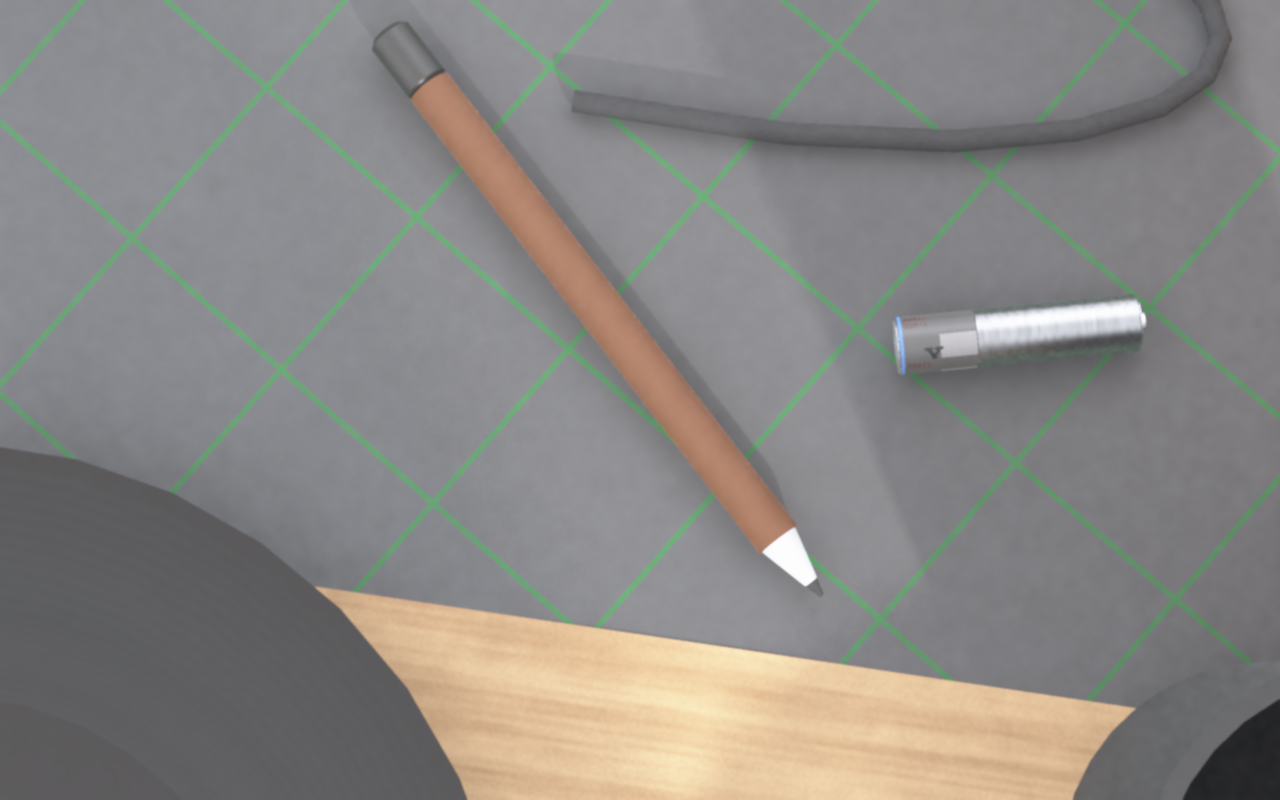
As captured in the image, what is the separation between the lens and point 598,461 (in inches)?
19.75

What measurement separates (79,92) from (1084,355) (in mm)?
193

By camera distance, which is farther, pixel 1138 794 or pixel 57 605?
pixel 57 605

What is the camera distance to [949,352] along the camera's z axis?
491 mm

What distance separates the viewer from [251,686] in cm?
48.7

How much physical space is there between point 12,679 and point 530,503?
0.325 feet

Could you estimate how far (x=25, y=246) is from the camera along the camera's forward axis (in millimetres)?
511

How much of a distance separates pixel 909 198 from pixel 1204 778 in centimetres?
11.8

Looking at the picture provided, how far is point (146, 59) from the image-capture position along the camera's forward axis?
0.514 meters

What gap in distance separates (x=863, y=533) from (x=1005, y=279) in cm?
5.4

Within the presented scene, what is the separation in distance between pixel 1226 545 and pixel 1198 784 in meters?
0.044

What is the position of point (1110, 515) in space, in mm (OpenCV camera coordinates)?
(86, 21, 497)

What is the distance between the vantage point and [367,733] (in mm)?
483

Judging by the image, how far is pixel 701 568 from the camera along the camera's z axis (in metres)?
0.499

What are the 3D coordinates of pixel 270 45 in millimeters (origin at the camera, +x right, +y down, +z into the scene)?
(-69, -67, 513)

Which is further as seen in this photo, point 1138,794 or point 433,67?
point 433,67

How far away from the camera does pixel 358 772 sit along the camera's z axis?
483 mm

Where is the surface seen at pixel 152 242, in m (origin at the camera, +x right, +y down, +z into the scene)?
(-0.091, -0.029, 0.510)

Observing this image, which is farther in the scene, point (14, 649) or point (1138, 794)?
point (14, 649)

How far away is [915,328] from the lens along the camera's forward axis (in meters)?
0.492
